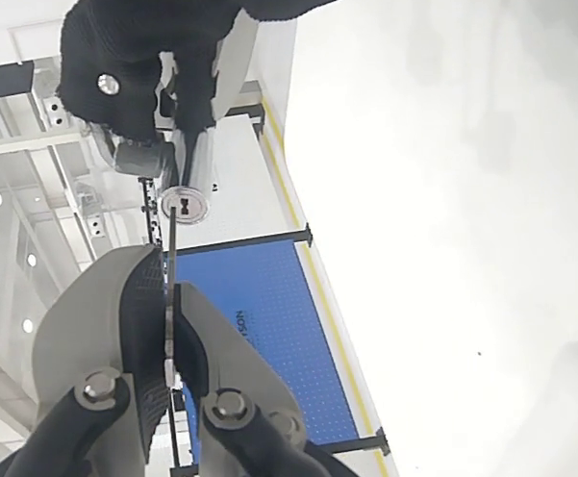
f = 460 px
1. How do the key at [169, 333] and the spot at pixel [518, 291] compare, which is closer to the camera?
key at [169, 333]
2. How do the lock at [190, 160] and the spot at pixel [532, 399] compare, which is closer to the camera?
lock at [190, 160]
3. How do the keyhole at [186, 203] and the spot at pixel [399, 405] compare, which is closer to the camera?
keyhole at [186, 203]
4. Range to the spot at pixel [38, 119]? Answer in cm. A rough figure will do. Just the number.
480
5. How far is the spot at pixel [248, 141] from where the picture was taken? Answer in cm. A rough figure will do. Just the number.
347
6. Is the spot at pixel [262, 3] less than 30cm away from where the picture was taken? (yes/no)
Yes.
